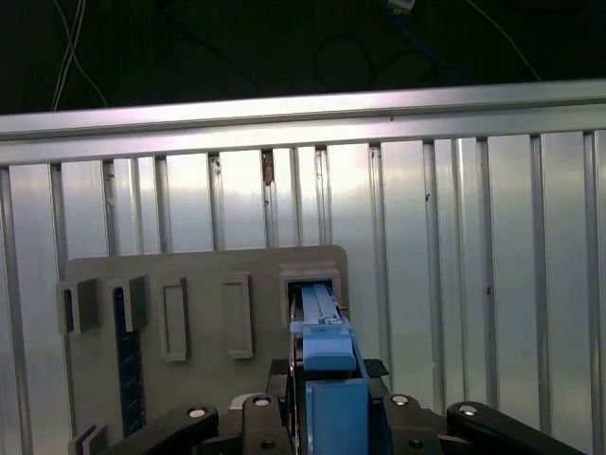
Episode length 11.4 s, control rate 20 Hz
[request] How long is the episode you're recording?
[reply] The episode is 11.4 seconds long.
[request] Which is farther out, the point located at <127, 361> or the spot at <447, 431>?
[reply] point located at <127, 361>
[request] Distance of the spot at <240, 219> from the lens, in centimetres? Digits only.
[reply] 27.9
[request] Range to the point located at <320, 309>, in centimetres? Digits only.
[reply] 17.2
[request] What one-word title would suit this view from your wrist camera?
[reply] Gripping
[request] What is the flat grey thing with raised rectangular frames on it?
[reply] It's a grey plate or board with several rectangular slots and holders.
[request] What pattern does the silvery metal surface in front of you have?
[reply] Parallel straight grooves
